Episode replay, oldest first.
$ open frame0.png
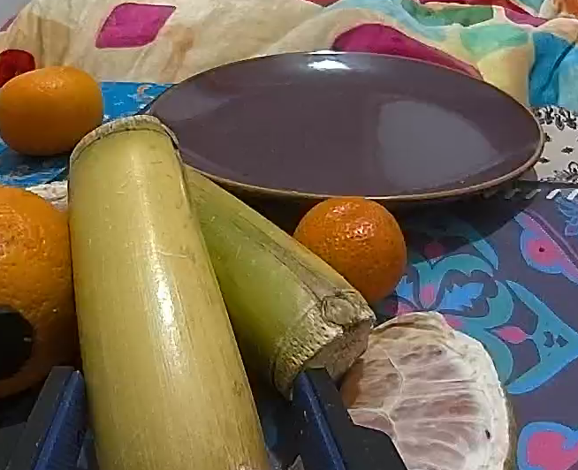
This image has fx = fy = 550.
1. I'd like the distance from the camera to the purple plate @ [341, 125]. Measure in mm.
279
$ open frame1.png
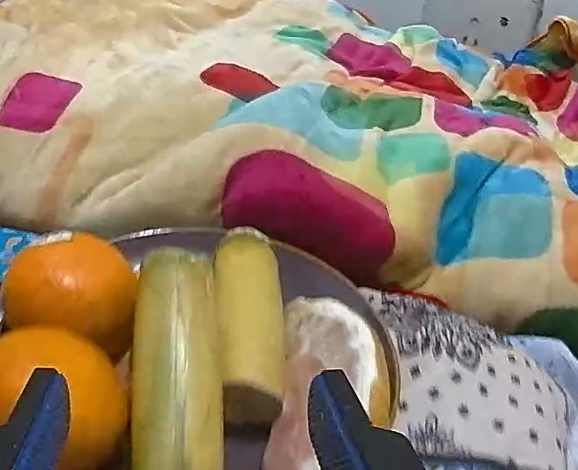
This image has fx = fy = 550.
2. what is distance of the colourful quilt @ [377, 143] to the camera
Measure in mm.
570
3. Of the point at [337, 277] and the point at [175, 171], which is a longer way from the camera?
point at [175, 171]
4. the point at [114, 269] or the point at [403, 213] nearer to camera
point at [114, 269]
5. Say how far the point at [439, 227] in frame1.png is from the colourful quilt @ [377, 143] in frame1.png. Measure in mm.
122
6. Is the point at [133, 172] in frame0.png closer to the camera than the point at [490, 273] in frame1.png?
Yep
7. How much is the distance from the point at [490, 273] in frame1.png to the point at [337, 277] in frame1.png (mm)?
228
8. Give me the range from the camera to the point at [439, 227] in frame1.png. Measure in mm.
499
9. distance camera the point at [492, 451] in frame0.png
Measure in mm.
109
